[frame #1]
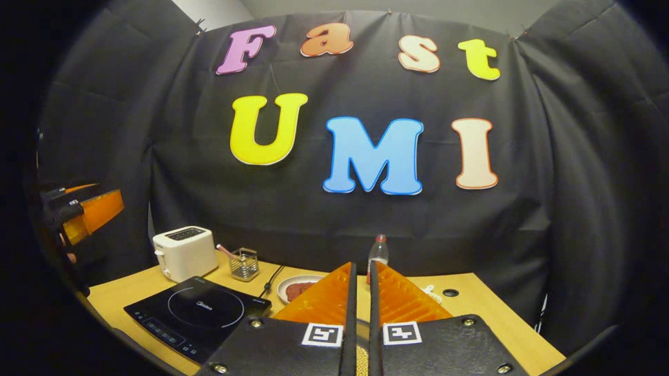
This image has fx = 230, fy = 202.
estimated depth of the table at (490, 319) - 356 mm
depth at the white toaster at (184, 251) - 536 mm
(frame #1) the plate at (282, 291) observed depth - 572 mm
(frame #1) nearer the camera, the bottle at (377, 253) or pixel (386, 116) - The bottle at (377, 253)
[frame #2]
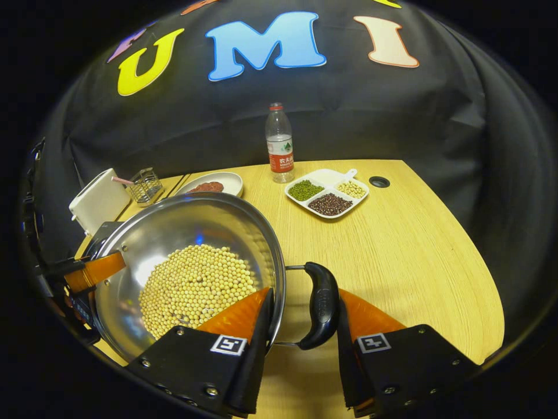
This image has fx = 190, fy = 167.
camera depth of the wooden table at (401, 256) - 237 mm
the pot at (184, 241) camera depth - 240 mm
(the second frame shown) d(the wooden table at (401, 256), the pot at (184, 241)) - 327 mm
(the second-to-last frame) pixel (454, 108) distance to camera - 698 mm
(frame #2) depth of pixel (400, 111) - 374 mm
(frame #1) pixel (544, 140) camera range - 532 mm
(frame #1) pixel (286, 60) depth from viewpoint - 807 mm
